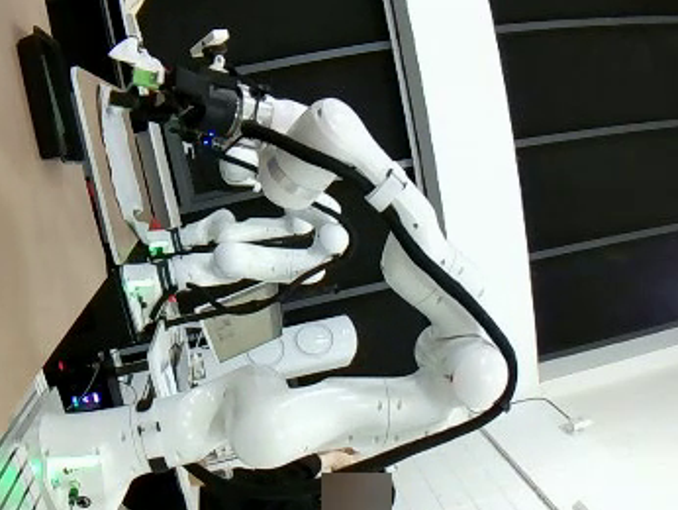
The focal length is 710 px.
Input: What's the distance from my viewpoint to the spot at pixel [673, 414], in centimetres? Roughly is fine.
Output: 473 cm
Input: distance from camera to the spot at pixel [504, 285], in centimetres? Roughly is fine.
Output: 531 cm
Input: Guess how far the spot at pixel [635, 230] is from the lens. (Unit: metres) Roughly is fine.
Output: 5.72 m
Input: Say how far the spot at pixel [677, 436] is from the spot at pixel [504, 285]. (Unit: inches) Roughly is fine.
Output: 67 in
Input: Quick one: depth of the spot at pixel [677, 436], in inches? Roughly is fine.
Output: 175 in
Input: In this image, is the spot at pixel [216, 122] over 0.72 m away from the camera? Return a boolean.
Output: true
